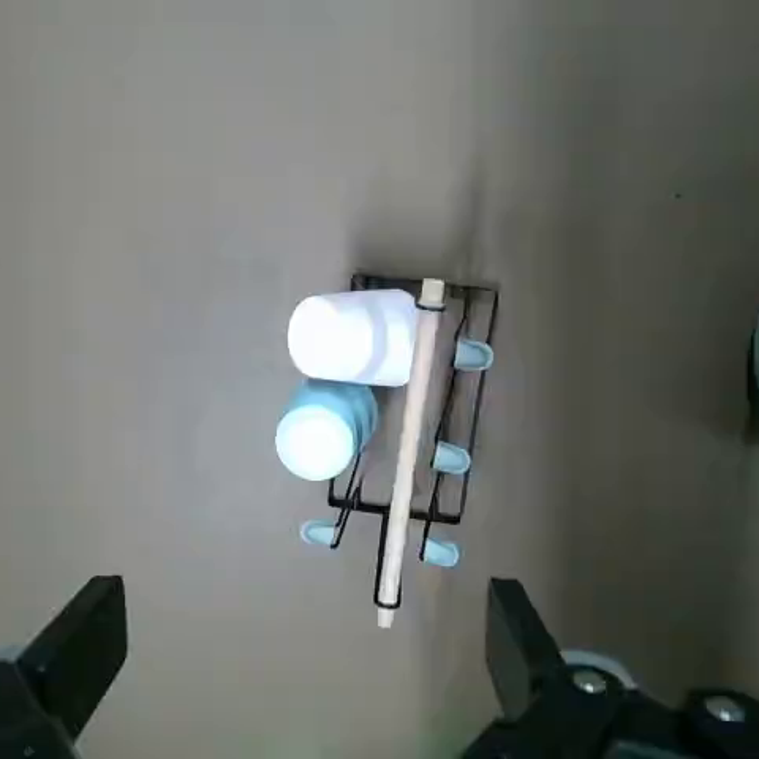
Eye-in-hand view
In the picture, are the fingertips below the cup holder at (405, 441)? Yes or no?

Yes.

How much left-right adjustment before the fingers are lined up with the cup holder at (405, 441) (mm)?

Right 46 millimeters.

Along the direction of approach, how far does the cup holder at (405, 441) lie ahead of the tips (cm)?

26.0 centimeters.

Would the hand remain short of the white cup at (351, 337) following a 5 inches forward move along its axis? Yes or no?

Yes.

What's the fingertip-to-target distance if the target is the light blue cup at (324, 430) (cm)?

27.2 centimeters.

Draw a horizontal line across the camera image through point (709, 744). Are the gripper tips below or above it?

Above.

